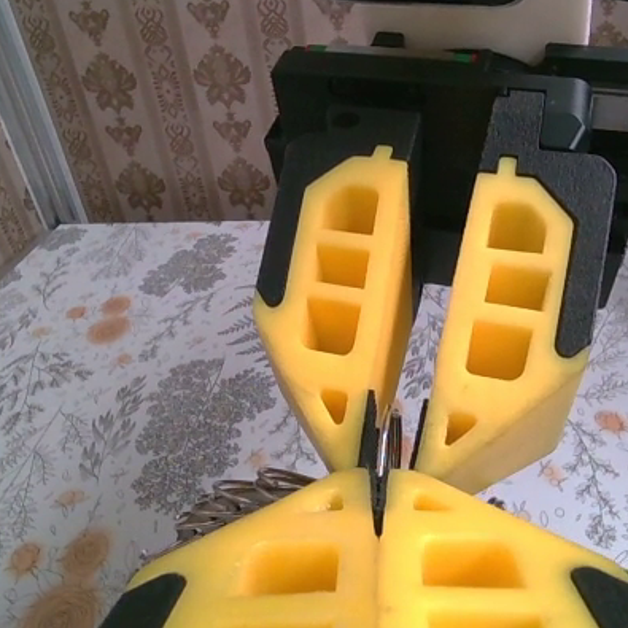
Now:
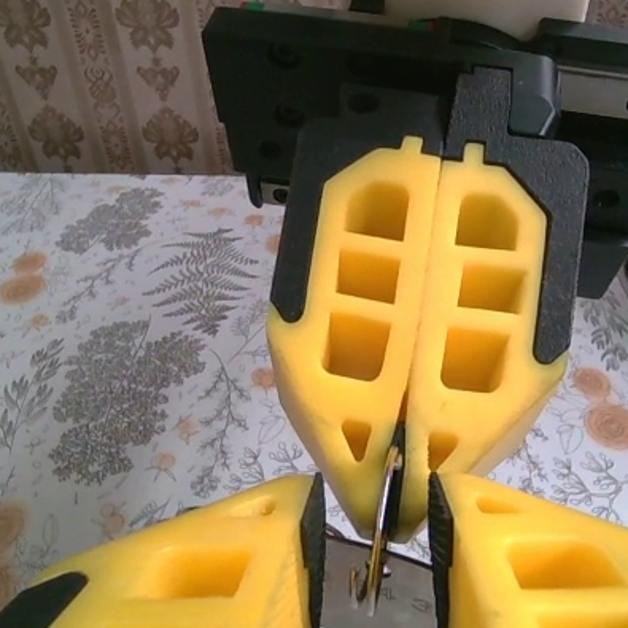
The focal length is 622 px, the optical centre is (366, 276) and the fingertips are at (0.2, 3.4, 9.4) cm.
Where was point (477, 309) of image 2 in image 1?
[503, 305]
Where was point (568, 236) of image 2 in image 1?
[594, 240]
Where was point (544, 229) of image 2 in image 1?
[570, 234]
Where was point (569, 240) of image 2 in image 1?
[595, 244]
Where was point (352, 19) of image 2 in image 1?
[388, 54]
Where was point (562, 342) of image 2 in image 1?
[583, 338]
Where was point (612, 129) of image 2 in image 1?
out of view
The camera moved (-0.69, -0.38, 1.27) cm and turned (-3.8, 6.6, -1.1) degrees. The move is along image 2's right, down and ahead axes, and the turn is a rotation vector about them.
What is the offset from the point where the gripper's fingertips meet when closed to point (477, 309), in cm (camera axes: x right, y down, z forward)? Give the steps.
Same point in image 1: (503, 305)
Lens distortion: small
Corrected for the turn = (503, 305) rotated by (3.8, -6.6, 1.1) degrees = (429, 265)
Disparity in x = 429 − 477 = -48 px
Pixels from centre = 429 − 366 = 63 px
Depth = (focal length × move right − pixels from centre × move ahead) ÷ disparity = (622 × (-0.69) − 63 × 1.27) ÷ (-48) = (-429.18 − 80.01) ÷ (-48) = -509.19 ÷ (-48) = 10.6 cm
Right of the camera = (x − centre x) × depth ÷ focal length = (477 − 366) × 10.6 ÷ 622 = 1.9 cm
Down from the camera = (y − centre y) × depth ÷ focal length = (309 − 276) × 10.6 ÷ 622 = 0.6 cm
From the fingertips = (right, down, depth) − fingertips = (1.9, 0.6, 10.6) − (0.2, 3.4, 9.4) = (1.7, -2.8, 1.2) cm
Between the fingers? no
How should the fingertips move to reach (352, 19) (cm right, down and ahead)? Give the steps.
Same point in image 1: (388, 54)
Lens distortion: small
Corrected for the turn = (388, 54) rotated by (3.8, -6.6, 1.1) degrees = (321, 5)
Disparity in x = 321 − 352 = -31 px
Pixels from centre = 321 − 366 = -45 px
Depth = (focal length × move right − pixels from centre × move ahead) ÷ disparity = (622 × (-0.69) − (-45) × 1.27) ÷ (-31) = (-429.18 − (-57.15)) ÷ (-31) = -372.03 ÷ (-31) = 12.0 cm
Right of the camera = (x − centre x) × depth ÷ focal length = (352 − 366) × 12.0 ÷ 622 = -0.3 cm
Down from the camera = (y − centre y) × depth ÷ focal length = (19 − 276) × 12.0 ÷ 622 = -5.0 cm
From the fingertips = (right, down, depth) − fingertips = (-0.3, -5.0, 12.0) − (0.2, 3.4, 9.4) = (-0.5, -8.4, 2.6) cm
Between the fingers? no
